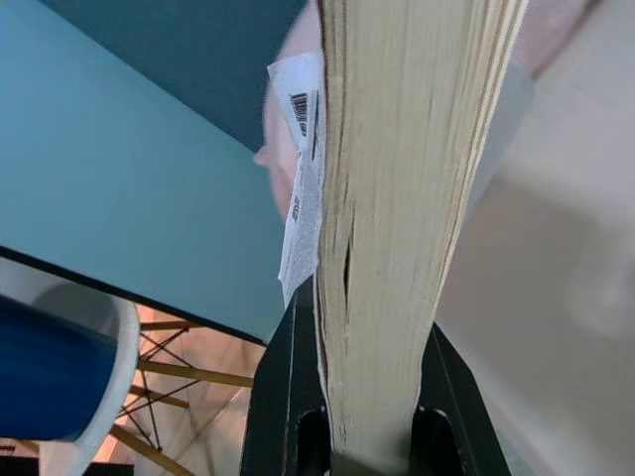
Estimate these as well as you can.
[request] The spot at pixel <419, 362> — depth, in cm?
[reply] About 6.5 cm.
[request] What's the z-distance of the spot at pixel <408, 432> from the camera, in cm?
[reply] About 6.8 cm.
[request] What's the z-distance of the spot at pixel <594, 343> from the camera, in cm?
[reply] About 23.3 cm.
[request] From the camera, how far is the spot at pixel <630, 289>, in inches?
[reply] About 9.1 in.
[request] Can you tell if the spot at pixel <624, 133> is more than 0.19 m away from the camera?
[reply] Yep.
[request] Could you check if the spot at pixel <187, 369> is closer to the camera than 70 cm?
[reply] Nope.
